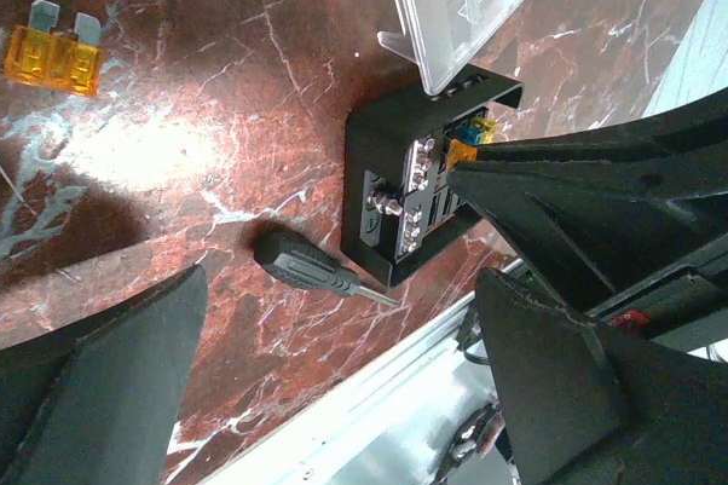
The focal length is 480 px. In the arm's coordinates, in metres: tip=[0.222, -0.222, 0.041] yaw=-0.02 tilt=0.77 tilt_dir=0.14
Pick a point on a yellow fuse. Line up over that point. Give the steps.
Yellow fuse: pixel (59, 61)
Going straight down, the gripper lands at: (239, 200)
Gap right in the image ≈ -0.038 m
Gap up in the image ≈ 0.067 m
Image right, in the arm's axes = (cos(yaw), sin(yaw)) = (cos(-0.02), sin(-0.02)) = (1.000, -0.020)
Image up, in the arm's axes = (-sin(yaw), cos(yaw)) = (0.020, 1.000)
Move = gap right * image right + gap up * image up = -0.038 * (1.000, -0.020) + 0.067 * (0.020, 1.000) = (-0.037, 0.068) m
Goal = tip + move = (0.222, -0.222) + (-0.037, 0.068) = (0.185, -0.154) m
Distance to move = sqrt((-0.037)^2 + 0.068^2) = 0.077 m
Lined up before the move (within 0.02 m)? 0.077 >= 0.02, so no
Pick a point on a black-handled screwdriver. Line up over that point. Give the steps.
Black-handled screwdriver: pixel (288, 257)
Going straight down, the gripper lands at: (239, 200)
Gap right in the image ≈ 0.009 m
Gap up in the image ≈ -0.026 m
Image right, in the arm's axes = (cos(yaw), sin(yaw)) = (cos(-0.02), sin(-0.02)) = (1.000, -0.020)
Image up, in the arm's axes = (-sin(yaw), cos(yaw)) = (0.020, 1.000)
Move = gap right * image right + gap up * image up = 0.009 * (1.000, -0.020) + (-0.026) * (0.020, 1.000) = (0.008, -0.026) m
Goal = tip + move = (0.222, -0.222) + (0.008, -0.026) = (0.230, -0.248) m
Distance to move = sqrt(0.008^2 + (-0.026)^2) = 0.027 m
Lined up before the move (within 0.02 m)? 0.027 >= 0.02, so no
